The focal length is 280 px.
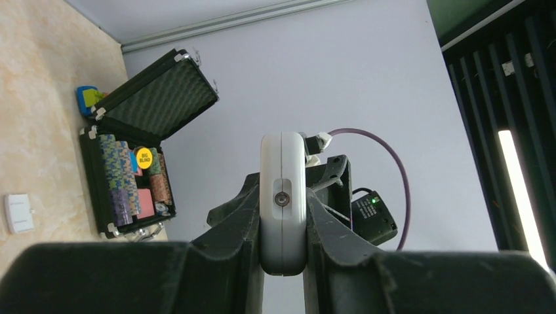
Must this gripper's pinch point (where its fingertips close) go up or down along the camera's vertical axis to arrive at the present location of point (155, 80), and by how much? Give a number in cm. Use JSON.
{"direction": "up", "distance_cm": 16.2}

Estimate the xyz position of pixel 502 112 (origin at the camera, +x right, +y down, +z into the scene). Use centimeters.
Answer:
(167.2, -34.2, 212.9)

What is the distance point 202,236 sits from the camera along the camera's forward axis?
83 mm

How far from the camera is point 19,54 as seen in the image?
0.425m

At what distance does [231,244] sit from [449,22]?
2481mm

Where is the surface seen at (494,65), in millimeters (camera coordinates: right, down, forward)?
(1522, -659, 2016)

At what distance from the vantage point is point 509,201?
218.8 cm

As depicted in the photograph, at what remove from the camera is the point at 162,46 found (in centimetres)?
84.4

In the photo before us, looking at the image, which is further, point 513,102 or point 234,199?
point 513,102

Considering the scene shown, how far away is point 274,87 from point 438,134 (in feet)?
1.715

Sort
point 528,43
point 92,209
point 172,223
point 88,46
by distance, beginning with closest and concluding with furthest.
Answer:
point 92,209 → point 88,46 → point 172,223 → point 528,43

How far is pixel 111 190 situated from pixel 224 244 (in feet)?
1.730

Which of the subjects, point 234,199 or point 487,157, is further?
point 487,157

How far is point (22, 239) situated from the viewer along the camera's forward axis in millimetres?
355

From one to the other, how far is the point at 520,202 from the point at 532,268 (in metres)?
2.644

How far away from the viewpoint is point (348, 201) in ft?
0.956

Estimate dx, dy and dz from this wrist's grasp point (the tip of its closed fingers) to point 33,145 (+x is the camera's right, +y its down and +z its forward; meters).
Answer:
(-0.363, -0.036, 0.258)

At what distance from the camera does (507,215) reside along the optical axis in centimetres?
219.4

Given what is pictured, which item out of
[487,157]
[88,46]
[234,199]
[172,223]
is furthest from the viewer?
[487,157]

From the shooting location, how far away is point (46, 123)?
44.2cm

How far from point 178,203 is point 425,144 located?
76.4 cm

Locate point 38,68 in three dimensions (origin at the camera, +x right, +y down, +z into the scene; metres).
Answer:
(-0.397, -0.145, 0.455)

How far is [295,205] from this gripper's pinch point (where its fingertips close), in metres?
0.050

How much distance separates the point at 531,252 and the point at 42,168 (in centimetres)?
280.2

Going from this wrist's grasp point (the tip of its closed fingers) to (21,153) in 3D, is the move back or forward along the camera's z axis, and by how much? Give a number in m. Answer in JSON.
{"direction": "forward", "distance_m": 0.236}

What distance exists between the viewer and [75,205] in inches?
18.08

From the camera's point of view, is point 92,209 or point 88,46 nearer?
point 92,209
